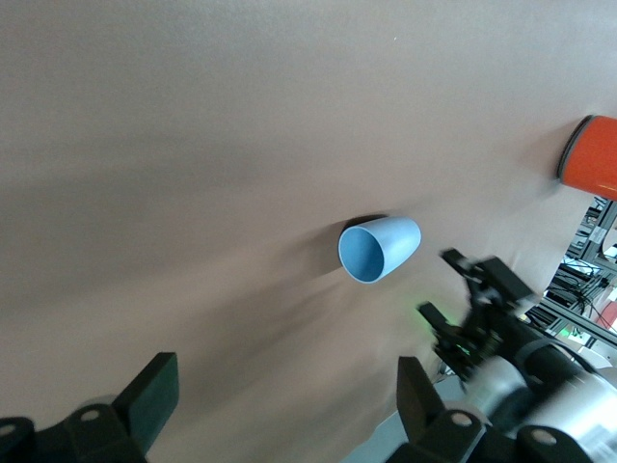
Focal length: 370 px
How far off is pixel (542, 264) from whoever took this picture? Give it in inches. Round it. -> about 50in
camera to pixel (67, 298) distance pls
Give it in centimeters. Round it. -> about 31cm
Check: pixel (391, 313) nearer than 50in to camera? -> yes
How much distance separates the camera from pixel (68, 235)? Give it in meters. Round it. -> about 0.29m
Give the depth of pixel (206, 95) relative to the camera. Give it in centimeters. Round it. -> about 31cm
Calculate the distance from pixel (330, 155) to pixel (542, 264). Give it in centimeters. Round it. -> about 117cm
